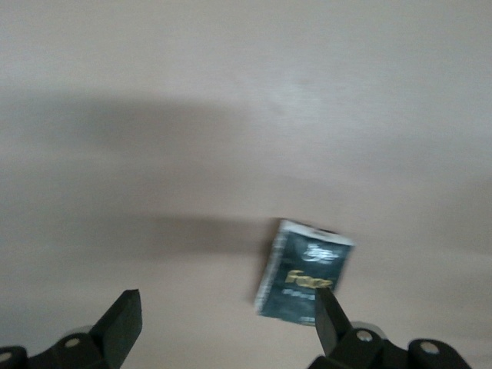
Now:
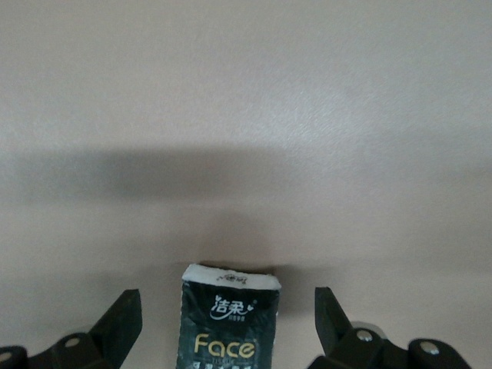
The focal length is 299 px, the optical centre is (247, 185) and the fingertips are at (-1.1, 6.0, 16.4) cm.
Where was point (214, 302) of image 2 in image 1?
[306, 248]
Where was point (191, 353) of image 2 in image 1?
[282, 283]
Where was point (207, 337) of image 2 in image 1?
[297, 273]
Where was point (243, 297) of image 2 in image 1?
[327, 247]
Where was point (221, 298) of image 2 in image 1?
[312, 246]
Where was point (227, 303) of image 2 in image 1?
[317, 250]
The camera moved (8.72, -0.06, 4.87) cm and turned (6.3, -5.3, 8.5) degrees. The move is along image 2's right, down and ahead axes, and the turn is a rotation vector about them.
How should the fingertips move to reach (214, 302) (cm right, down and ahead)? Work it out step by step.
In image 1: (306, 248)
Lens distortion: small
With the camera's turn undone = (306, 248) rotated by (-6.3, 5.3, -8.5) degrees = (349, 273)
Shift in x = 349 - 214 = 135 px
Pixels from centre = 349 - 247 = 102 px
Depth = (focal length * move right - pixels from centre * move ahead) / shift = (299 * 8.72 - 102 * 4.87) / 135 = (2607.28 - 496.74) / 135 = 2110.54 / 135 = 15.6 cm
Right of the camera = (x - centre x) * depth / focal length = (214 - 247) * 15.6 / 299 = -1.7 cm
Down from the camera = (y - centre y) * depth / focal length = (302 - 185) * 15.6 / 299 = 6.1 cm
Offset = (right, down, depth) - fingertips = (-1.7, 6.1, 15.6) - (-1.1, 6.0, 16.4) = (-0.6, 0.1, -0.8) cm
Between the fingers? yes
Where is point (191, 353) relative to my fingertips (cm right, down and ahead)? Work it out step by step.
In image 1: (282, 283)
Lens distortion: small
With the camera's turn undone = (282, 283) rotated by (-6.3, 5.3, -8.5) degrees = (330, 314)
Shift in x = 330 - 191 = 139 px
Pixels from centre = 330 - 247 = 83 px
Depth = (focal length * move right - pixels from centre * move ahead) / shift = (299 * 8.72 - 83 * 4.87) / 139 = (2607.28 - 404.21) / 139 = 2203.07 / 139 = 15.8 cm
Right of the camera = (x - centre x) * depth / focal length = (191 - 247) * 15.8 / 299 = -3.0 cm
Down from the camera = (y - centre y) * depth / focal length = (353 - 185) * 15.8 / 299 = 8.9 cm
Offset = (right, down, depth) - fingertips = (-3.0, 8.9, 15.8) - (-1.1, 6.0, 16.4) = (-1.9, 2.9, -0.6) cm
Between the fingers? no
